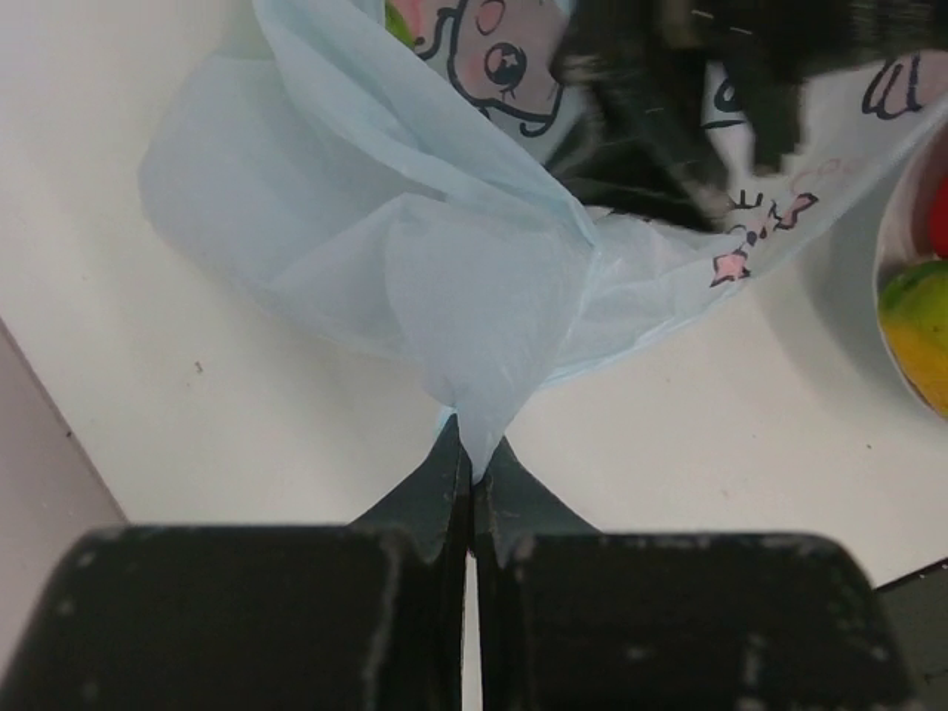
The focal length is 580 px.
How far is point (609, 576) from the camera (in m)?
0.032
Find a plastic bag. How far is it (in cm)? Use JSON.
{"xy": [344, 178], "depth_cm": 32.8}
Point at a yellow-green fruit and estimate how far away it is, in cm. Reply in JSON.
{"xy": [913, 302], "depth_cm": 25.7}
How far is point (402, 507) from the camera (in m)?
0.087
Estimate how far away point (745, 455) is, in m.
0.342
